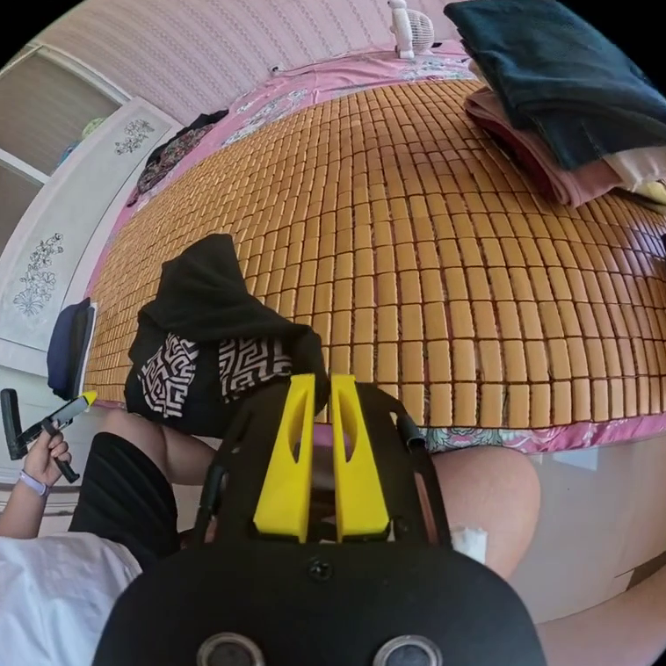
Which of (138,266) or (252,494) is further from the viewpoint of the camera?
(138,266)

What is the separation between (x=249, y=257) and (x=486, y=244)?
0.316 m

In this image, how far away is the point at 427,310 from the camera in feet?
0.755

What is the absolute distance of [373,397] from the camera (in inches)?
3.82

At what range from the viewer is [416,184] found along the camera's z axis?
292 mm

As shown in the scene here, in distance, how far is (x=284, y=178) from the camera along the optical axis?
0.421 metres

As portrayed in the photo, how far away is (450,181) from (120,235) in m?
1.252

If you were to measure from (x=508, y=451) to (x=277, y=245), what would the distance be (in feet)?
1.227

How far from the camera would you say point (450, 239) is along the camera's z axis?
0.825ft

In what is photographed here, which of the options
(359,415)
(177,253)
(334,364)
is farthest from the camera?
(177,253)

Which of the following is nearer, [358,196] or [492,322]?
[492,322]

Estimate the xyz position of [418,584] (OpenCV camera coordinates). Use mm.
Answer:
(19, 51, 32)

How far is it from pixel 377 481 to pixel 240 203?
1.748 ft

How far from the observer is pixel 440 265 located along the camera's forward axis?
0.802ft

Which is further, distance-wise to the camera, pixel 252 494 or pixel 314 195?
pixel 314 195

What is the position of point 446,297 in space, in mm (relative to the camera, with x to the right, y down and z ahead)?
(111, -38, 230)

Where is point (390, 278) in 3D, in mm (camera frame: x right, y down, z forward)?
(60, -59, 255)

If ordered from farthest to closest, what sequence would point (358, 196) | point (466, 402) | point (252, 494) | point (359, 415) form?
point (358, 196)
point (466, 402)
point (359, 415)
point (252, 494)

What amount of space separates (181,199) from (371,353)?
728mm

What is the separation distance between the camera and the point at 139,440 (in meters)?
0.359

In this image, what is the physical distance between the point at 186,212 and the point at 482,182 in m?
0.632

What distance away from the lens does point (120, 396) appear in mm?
391

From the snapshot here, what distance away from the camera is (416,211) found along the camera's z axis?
27.8cm
